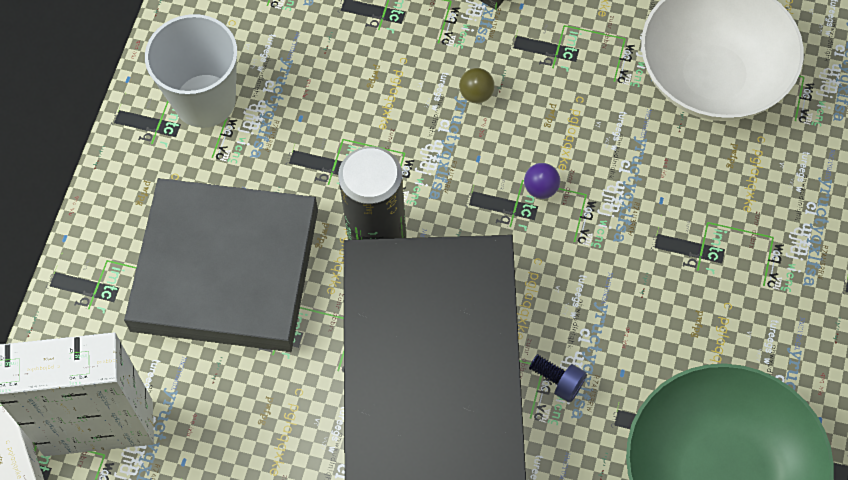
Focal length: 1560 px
Tell me which of point (11, 278) and the box at (222, 265) is more distant from the lens.
Answer: Point (11, 278)
Looking at this photo, what's the depth of the ball at (542, 180), in m?
Answer: 1.40 meters
Please verify whether the lens is less than 2.5 meters from the bolt at (560, 377). (Y/N)
Answer: Y
Is point (396, 74) less than 1.1 meters from the camera? (Y/N)
Answer: N
